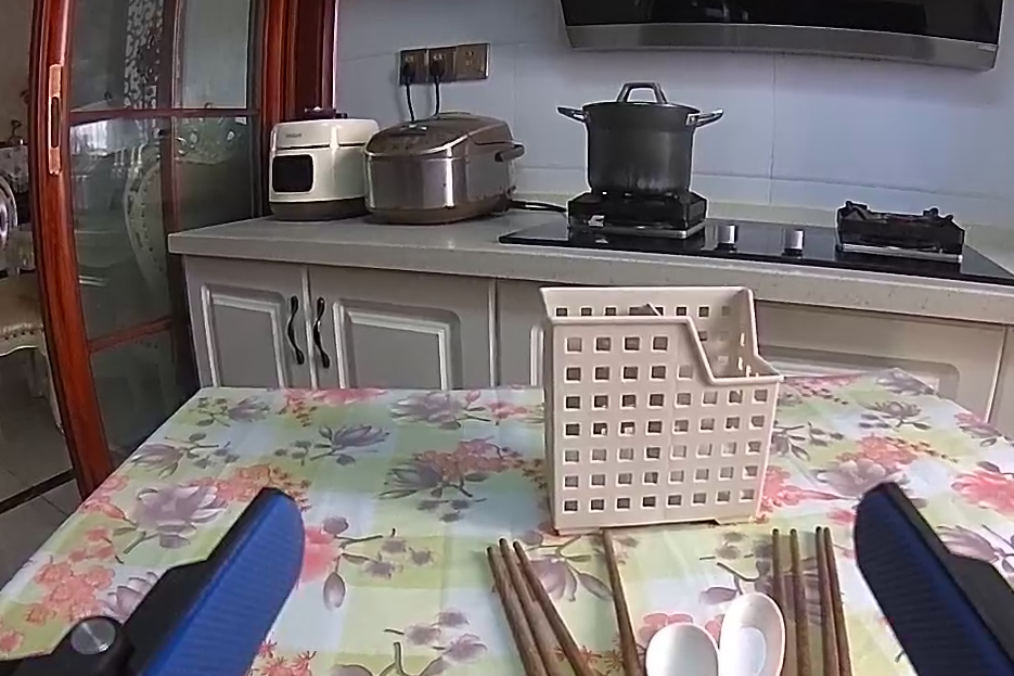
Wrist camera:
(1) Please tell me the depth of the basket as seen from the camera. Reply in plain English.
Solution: That's 400 mm.
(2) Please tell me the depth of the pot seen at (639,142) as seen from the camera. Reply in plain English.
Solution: That's 1105 mm.
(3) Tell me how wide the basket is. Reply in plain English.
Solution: About 145 mm across.
